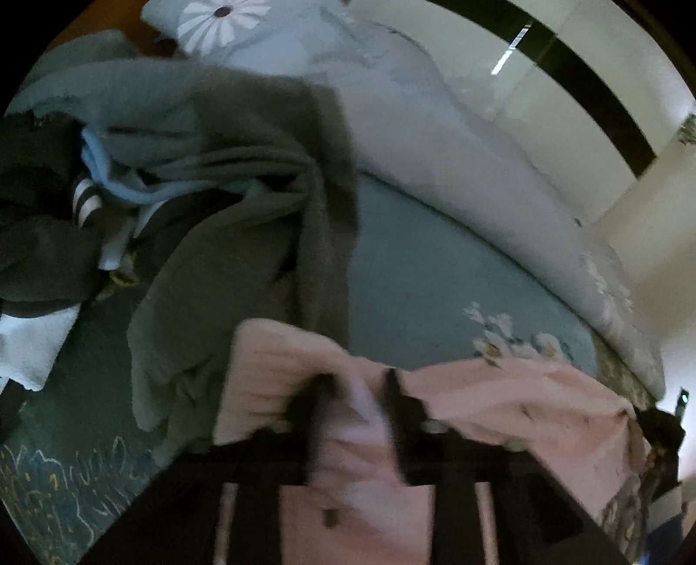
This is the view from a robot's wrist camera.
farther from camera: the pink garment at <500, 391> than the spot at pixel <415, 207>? no
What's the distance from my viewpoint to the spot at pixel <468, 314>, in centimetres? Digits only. 25
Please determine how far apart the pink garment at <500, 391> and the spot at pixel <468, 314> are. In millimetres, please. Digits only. 108
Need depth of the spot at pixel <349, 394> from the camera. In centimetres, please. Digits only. 11
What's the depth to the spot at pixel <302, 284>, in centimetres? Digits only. 14
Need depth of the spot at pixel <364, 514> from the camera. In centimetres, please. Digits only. 10
